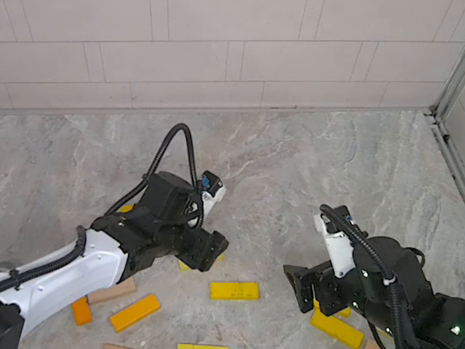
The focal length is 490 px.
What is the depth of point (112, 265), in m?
0.596
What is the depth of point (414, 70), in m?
1.180
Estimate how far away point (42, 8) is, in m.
1.041
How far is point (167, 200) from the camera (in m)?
0.684
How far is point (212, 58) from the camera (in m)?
1.148
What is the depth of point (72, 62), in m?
1.155
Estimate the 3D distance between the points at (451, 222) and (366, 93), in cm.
37.3
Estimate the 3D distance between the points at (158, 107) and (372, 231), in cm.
58.3
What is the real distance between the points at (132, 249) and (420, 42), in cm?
86.8
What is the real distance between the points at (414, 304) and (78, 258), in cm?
38.7
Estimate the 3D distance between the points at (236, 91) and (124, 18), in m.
0.334
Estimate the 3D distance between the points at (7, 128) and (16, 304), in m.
0.811
